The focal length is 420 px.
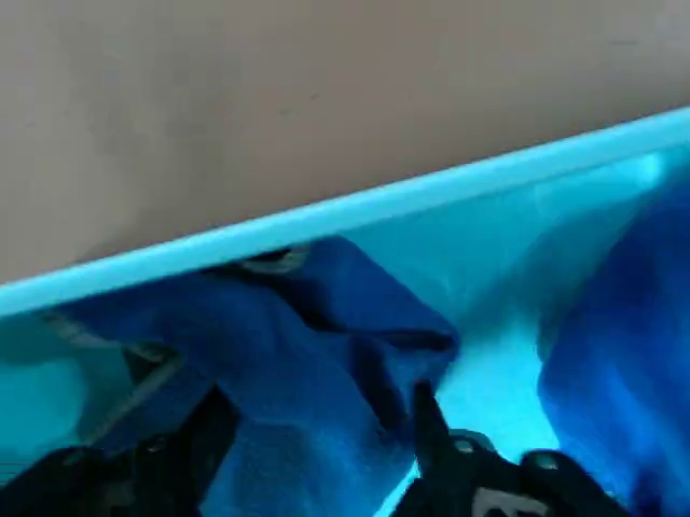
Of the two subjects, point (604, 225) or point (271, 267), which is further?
point (604, 225)

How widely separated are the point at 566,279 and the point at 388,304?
7.0 centimetres

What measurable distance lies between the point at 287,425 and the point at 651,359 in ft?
0.372

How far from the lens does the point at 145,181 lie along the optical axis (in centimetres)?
15.0

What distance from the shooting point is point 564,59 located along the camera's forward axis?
0.460 ft

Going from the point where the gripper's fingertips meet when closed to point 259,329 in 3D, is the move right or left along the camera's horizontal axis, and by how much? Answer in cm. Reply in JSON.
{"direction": "left", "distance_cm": 1.8}

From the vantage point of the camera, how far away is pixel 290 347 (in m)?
0.130

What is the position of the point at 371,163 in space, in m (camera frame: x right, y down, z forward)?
(0.009, -0.036, 0.148)

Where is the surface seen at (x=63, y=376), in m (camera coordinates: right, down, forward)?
(-0.106, 0.042, 0.155)

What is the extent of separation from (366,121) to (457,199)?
0.043 m

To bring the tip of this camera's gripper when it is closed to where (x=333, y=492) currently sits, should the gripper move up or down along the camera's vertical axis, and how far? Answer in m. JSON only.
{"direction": "down", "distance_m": 0.025}

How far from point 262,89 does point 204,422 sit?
4.25 inches

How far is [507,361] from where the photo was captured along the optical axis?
0.163 metres

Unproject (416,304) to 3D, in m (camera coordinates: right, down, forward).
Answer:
(0.024, 0.014, 0.146)

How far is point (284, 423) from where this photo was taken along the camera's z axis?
0.132 m

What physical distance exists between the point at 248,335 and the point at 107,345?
59 mm

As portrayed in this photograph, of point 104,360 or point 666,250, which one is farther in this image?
point 104,360

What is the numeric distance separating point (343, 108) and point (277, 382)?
0.094 metres

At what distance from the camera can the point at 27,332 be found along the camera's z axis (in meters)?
0.153

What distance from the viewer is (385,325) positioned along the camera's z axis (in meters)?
0.143

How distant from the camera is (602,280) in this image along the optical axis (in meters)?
0.146

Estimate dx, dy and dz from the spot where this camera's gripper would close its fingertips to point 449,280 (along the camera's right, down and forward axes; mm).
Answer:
(46, -45, 0)

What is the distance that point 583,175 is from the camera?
149 mm

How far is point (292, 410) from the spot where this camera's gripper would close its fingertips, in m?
0.028

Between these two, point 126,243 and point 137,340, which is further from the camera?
point 126,243
